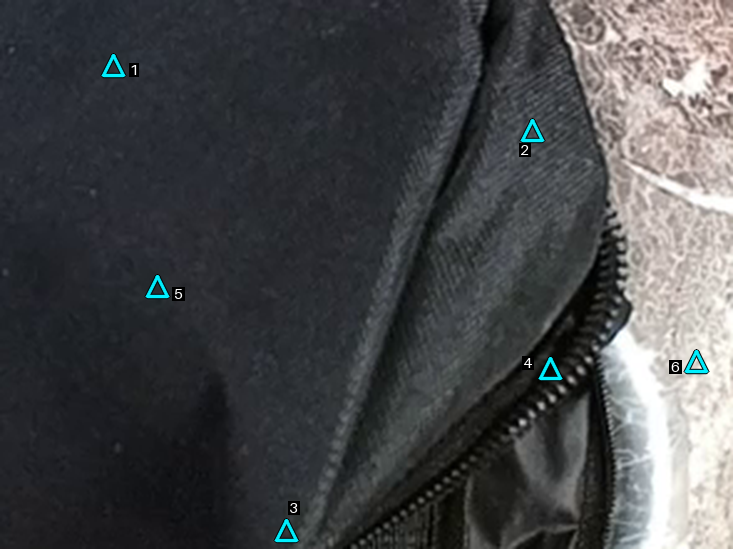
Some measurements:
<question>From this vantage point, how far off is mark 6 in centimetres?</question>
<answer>23.9</answer>
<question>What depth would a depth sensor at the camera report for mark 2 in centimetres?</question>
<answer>10.1</answer>
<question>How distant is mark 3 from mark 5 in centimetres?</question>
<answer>3.4</answer>
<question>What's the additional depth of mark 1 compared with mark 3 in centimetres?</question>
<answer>2.7</answer>
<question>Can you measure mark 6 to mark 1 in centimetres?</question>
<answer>19.1</answer>
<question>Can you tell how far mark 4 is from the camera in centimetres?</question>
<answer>10.6</answer>
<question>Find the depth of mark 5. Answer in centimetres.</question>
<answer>10.2</answer>
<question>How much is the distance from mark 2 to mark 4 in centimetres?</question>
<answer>2.9</answer>
